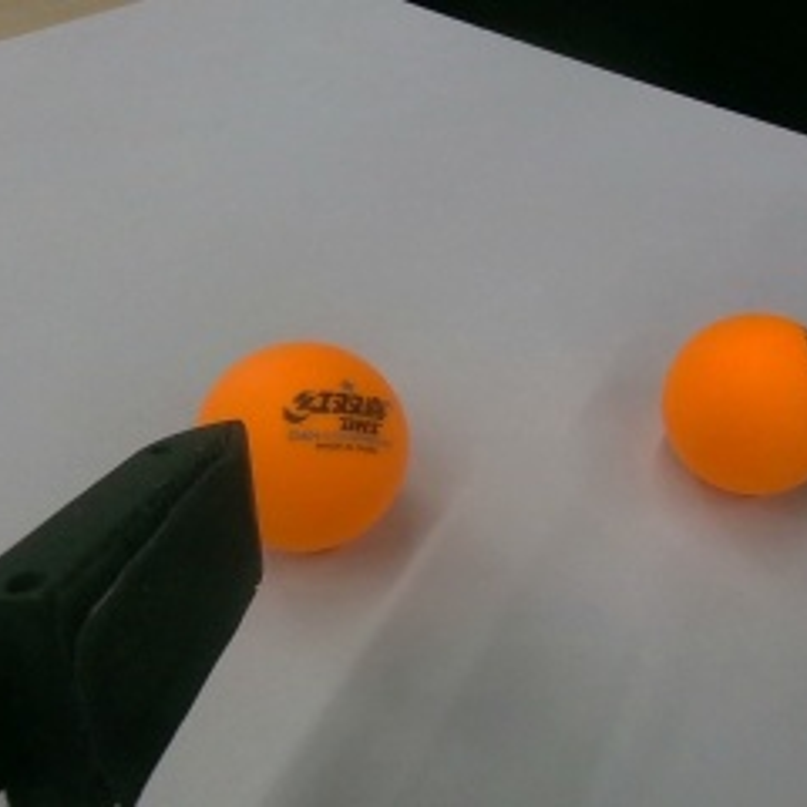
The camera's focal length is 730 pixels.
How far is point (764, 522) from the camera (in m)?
0.167
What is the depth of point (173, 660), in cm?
6.9
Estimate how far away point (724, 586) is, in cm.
15.5
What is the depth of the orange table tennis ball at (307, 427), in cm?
13.3
